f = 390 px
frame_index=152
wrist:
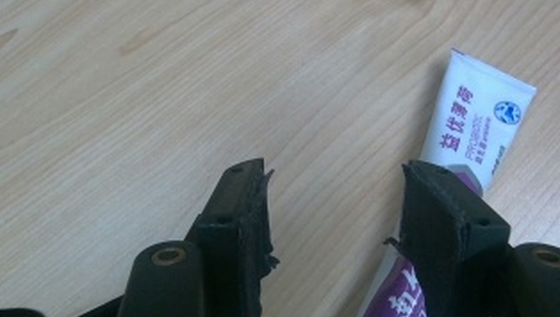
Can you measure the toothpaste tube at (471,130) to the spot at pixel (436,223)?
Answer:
Roughly 105 mm.
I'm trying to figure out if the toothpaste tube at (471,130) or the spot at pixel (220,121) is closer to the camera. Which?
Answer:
I'd say the toothpaste tube at (471,130).
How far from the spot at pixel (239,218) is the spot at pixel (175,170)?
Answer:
They're about 124 mm apart.
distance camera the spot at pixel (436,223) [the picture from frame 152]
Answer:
Depth: 83 mm.
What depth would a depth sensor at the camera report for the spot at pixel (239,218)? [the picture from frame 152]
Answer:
Looks like 80 mm.
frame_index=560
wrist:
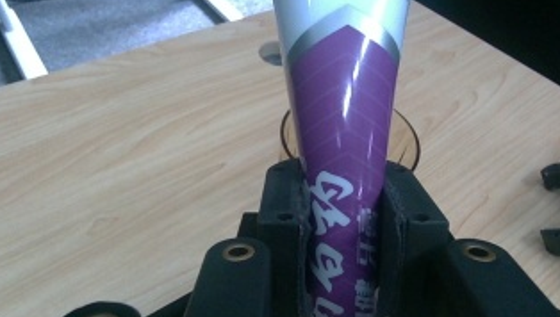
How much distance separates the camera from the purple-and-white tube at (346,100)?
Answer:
Depth: 85 mm.
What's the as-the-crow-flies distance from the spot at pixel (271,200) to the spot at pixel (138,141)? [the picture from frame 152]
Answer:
About 75 mm, straight-line.
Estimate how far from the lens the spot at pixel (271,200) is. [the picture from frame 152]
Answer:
Roughly 187 mm.
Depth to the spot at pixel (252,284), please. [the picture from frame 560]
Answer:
The depth is 64 mm.
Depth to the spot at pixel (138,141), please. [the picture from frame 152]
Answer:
Depth: 202 mm.
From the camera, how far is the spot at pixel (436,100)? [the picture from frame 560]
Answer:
The camera is 404 mm from the spot at pixel (436,100).
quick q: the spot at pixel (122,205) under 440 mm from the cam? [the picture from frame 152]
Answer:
Yes.
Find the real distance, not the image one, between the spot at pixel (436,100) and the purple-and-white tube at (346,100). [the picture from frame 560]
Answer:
Around 356 mm.
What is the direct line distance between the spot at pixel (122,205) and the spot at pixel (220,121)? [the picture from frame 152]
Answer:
Roughly 63 mm.
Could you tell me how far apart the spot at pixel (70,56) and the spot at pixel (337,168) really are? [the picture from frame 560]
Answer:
Close to 1536 mm.
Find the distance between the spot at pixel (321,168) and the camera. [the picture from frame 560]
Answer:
Its depth is about 87 mm.
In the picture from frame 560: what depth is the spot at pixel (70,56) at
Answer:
The camera is 1388 mm from the spot at pixel (70,56).
